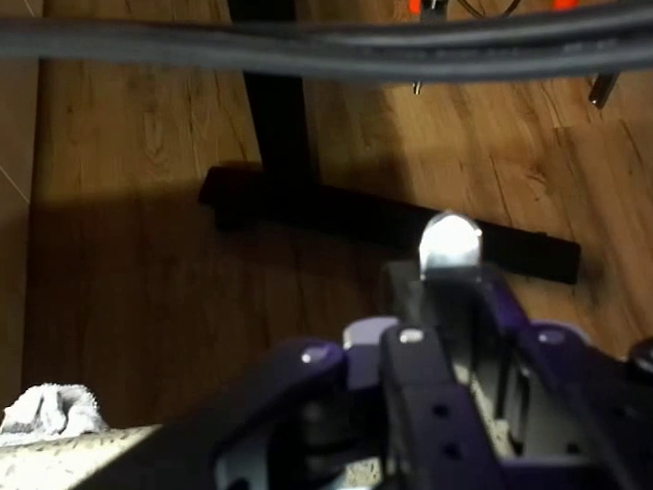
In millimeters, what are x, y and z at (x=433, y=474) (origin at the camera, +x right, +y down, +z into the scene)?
(13, 29, 85)

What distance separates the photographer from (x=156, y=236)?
125.1 cm

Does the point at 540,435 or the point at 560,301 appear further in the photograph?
the point at 560,301

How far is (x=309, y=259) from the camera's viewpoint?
123.0 centimetres

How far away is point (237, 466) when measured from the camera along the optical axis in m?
0.096

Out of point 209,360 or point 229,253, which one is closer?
point 209,360

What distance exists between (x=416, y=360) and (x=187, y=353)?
107.1 cm

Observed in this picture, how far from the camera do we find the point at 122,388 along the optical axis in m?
1.121

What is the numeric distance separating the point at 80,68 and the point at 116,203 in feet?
1.136

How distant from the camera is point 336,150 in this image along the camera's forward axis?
4.379ft

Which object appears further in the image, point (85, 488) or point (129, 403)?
point (129, 403)

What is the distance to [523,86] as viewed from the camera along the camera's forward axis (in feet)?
4.565

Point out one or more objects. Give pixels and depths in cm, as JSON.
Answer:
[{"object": "grey towel", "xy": [54, 412], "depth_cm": 35.9}]

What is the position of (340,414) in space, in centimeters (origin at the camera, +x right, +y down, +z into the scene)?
(0.2, 3.0, 11.9)

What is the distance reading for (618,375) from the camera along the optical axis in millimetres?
116

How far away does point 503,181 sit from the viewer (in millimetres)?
1294

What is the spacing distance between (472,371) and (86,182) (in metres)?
1.254

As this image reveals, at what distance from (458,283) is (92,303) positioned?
112.1cm
